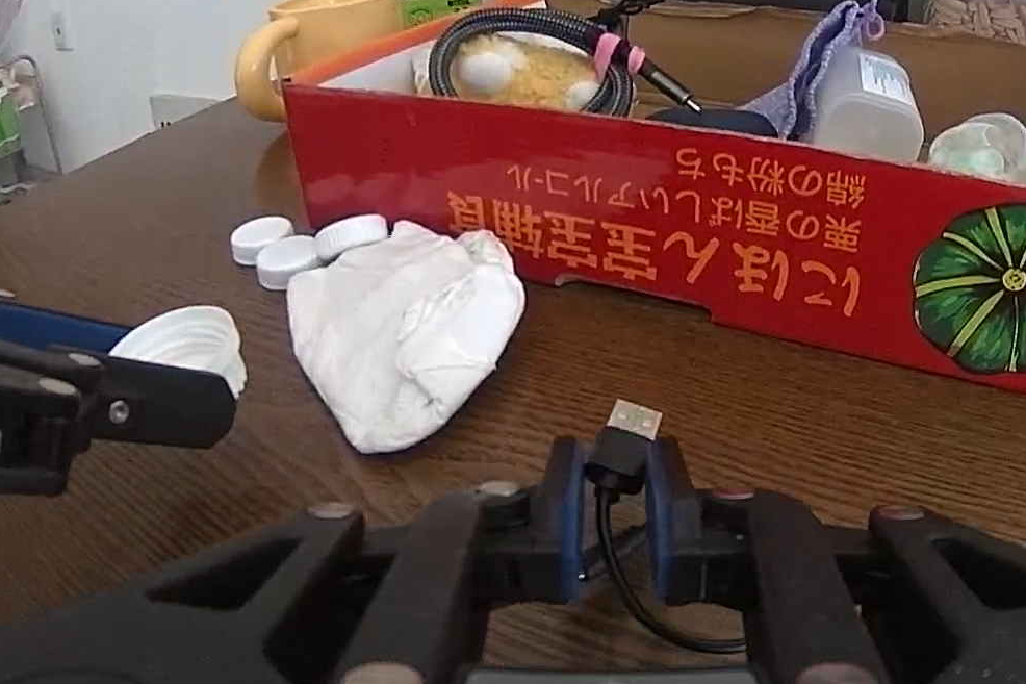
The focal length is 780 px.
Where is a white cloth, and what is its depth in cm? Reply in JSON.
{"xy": [412, 319], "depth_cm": 22.7}
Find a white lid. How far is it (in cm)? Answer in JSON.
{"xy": [250, 238], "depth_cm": 31.0}
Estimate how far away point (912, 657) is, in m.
0.068
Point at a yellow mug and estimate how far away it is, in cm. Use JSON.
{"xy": [308, 27], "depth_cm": 45.1}
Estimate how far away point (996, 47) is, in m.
0.370
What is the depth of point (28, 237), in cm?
34.9
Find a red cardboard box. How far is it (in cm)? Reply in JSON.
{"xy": [938, 271], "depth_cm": 21.6}
